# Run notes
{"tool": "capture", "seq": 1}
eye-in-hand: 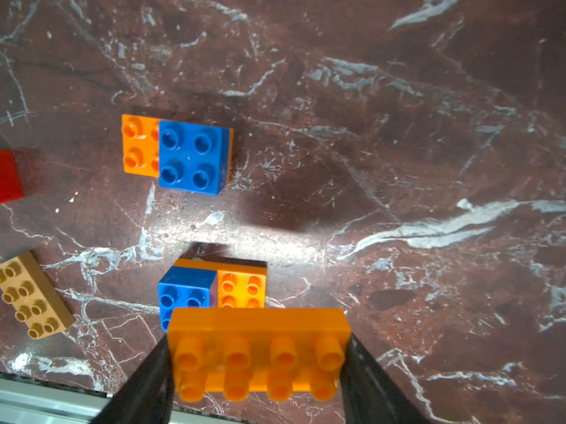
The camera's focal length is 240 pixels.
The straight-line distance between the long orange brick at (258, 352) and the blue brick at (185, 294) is 7.4 cm.
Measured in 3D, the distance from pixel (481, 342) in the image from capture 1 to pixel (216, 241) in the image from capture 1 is 19.2 cm.
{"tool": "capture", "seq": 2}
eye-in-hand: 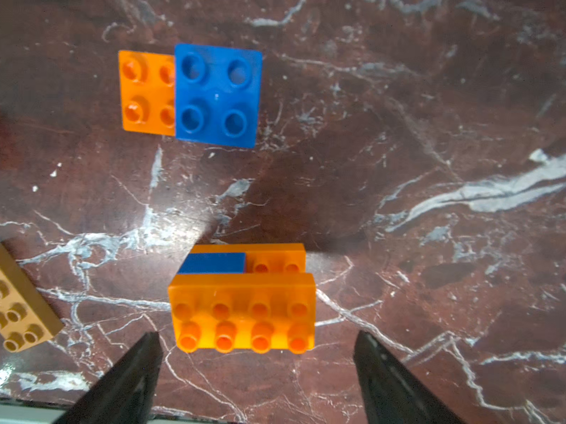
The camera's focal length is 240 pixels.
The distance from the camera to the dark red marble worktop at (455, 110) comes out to 12.4 cm.
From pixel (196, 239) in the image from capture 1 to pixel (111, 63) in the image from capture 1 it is 11.1 cm.
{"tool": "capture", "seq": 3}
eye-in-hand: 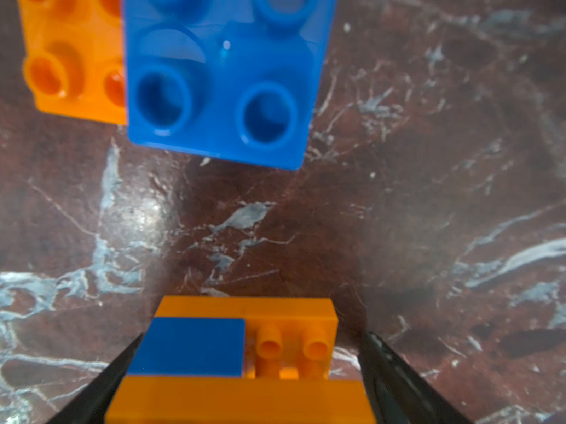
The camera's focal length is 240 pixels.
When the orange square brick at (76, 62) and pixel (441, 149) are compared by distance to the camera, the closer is the orange square brick at (76, 62).
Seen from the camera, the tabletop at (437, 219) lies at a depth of 8.6 cm.
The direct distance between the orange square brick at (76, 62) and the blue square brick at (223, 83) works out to 4.1 cm.
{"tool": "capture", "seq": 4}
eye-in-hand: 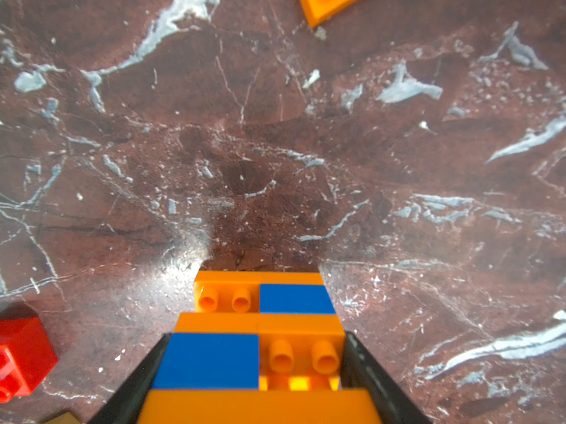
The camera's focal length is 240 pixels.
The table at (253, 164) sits 10.8 cm from the camera.
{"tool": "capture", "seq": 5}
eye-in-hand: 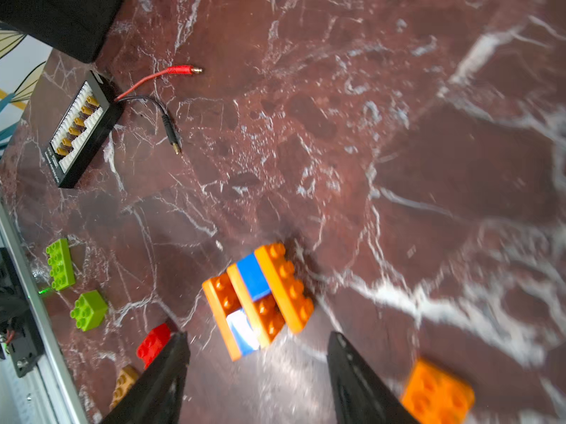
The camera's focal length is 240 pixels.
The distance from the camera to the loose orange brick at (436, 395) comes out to 17.0 cm.
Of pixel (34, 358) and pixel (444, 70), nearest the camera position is pixel (444, 70).
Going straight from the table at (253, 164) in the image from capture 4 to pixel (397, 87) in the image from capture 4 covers 6.7 cm.
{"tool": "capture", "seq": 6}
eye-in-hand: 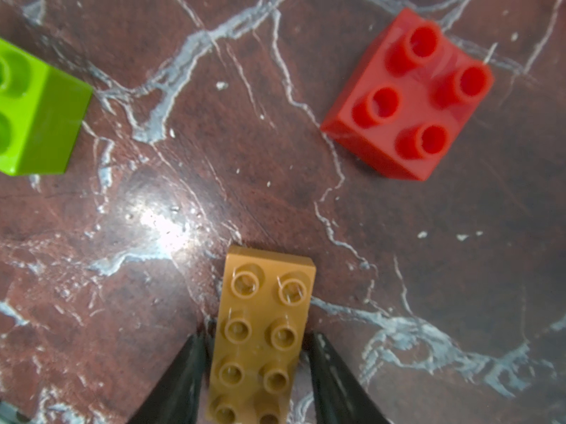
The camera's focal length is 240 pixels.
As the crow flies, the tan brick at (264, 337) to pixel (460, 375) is 8.8 cm.
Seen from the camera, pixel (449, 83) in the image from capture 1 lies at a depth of 13.4 cm.
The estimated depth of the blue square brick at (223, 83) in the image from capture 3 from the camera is 3.8 cm.
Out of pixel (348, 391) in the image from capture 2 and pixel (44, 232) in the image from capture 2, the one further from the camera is pixel (348, 391) in the image from capture 2.
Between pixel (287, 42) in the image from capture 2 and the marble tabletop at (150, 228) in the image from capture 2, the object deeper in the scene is the marble tabletop at (150, 228) in the image from capture 2.
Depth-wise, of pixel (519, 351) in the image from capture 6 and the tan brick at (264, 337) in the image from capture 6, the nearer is the tan brick at (264, 337) in the image from capture 6.
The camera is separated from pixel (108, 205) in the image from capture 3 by 7.2 cm.
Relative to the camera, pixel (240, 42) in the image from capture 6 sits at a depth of 7.9 cm.
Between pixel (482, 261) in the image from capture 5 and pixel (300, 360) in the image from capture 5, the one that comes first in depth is pixel (482, 261) in the image from capture 5.
